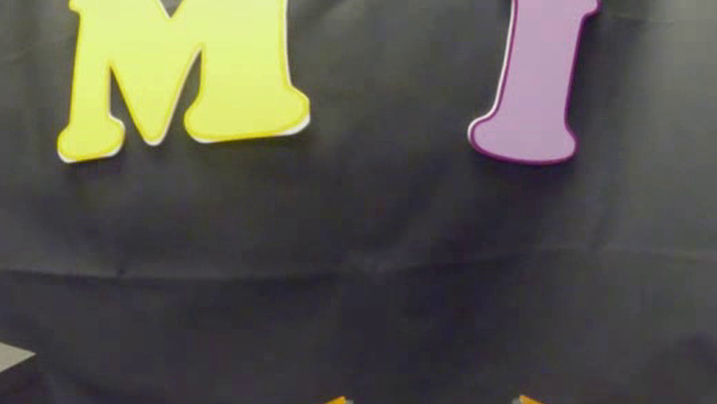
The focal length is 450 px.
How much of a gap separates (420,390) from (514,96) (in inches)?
18.44

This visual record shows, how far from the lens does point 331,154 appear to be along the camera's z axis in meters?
0.52

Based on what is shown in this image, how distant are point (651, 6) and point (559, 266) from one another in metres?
0.45

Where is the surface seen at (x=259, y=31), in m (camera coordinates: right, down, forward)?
(-0.125, -0.232, 0.486)

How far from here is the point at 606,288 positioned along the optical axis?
0.52 meters

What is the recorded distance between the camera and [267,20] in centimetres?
48.5

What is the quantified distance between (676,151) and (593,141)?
4.50 inches

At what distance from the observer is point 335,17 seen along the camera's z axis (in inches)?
19.36

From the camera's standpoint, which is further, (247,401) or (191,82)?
(247,401)

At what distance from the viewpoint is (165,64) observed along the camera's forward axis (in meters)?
0.49

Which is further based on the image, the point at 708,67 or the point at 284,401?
the point at 284,401

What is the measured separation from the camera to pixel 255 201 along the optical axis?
529 millimetres

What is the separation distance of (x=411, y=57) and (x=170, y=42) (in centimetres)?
30.2

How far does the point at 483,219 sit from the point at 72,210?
1.869 feet

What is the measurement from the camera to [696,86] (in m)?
0.44

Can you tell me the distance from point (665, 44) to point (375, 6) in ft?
1.27

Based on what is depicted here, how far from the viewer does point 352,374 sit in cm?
56.6

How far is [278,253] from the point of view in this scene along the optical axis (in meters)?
0.54

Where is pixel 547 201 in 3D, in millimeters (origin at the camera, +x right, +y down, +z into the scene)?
(236, -3, 527)

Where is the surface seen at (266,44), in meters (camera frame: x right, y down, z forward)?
(-0.115, -0.211, 0.488)
